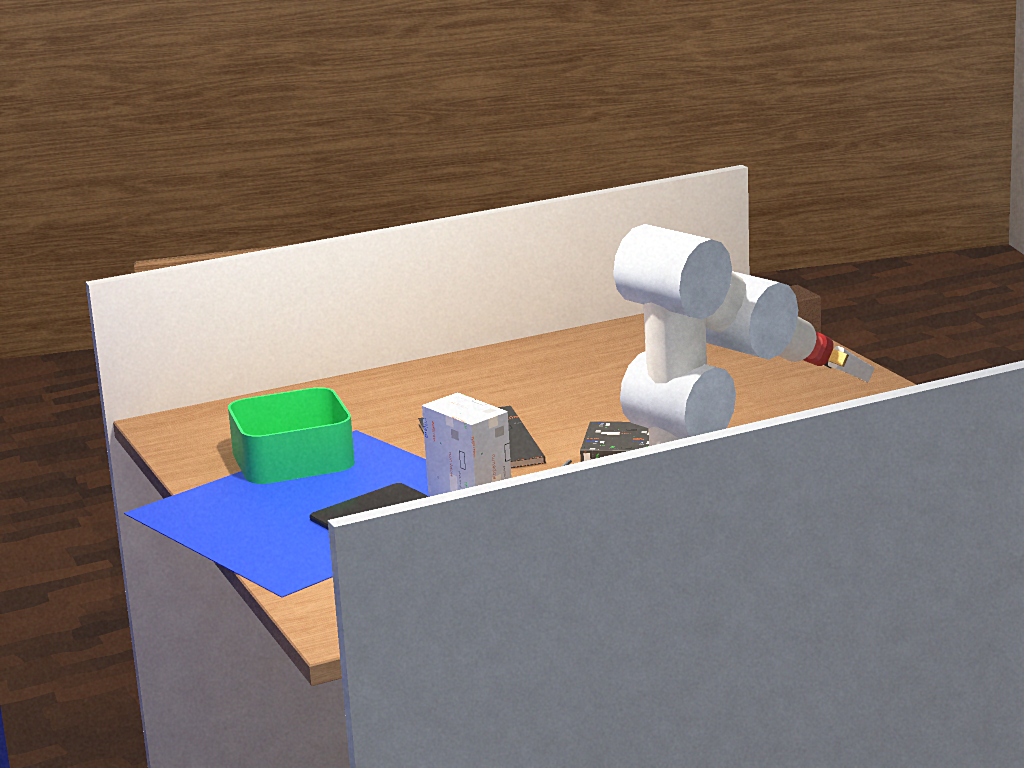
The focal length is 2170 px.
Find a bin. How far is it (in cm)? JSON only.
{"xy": [293, 445], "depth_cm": 300.7}
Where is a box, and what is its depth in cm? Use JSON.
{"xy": [464, 444], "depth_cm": 275.8}
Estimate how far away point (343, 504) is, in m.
2.914
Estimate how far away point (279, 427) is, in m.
3.156
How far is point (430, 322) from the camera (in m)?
3.446
